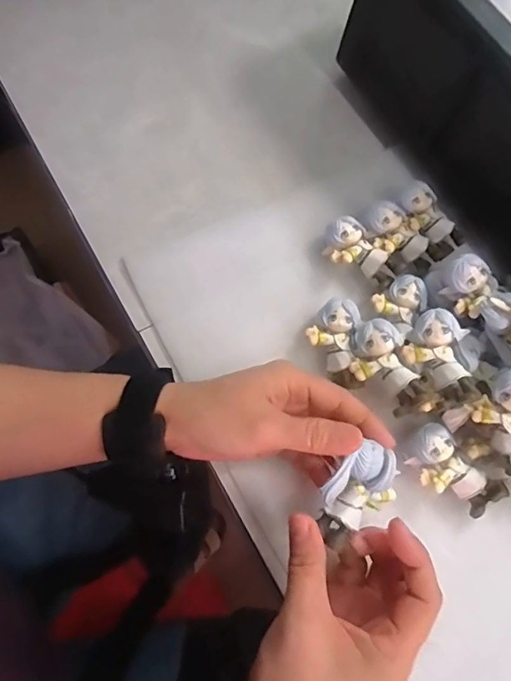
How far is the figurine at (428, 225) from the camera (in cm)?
38.3
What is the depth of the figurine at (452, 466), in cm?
32.2
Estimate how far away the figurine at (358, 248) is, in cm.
36.8
